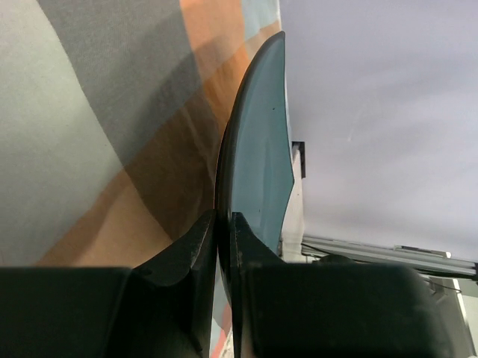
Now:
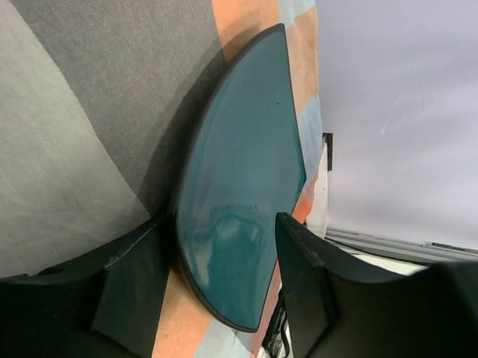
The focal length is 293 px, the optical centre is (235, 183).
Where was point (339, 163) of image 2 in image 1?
[311, 171]
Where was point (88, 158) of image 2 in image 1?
[73, 104]
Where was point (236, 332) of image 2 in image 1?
hidden
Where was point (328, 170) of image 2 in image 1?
[302, 177]
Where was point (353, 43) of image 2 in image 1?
[318, 58]
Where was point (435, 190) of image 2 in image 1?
[399, 194]
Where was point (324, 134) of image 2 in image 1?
[295, 143]
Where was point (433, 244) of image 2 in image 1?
[402, 247]
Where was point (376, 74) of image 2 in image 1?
[340, 86]
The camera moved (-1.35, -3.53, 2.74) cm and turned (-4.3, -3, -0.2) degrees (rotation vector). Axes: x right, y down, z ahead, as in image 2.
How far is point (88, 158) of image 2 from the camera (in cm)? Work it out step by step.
Match in image 1: (73, 104)
Lens distortion: small
Without the rotation = (73, 104) rotated by (4.3, 3, 0.2) degrees = (89, 82)
Parallax in y = 82 - 158 = -76 px
Pixels from centre = 82 - 183 = -101 px
Depth = (focal length · move down - pixels from centre · move ahead) / parallax = (293 · (-3.53) - (-101) · 2.74) / (-76) = (-1034.29 - (-276.74)) / (-76) = -757.55 / (-76) = 10.0 cm
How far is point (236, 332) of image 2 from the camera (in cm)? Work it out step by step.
Match in image 1: hidden, so can't triangulate
Estimated depth ≈ 25.0 cm
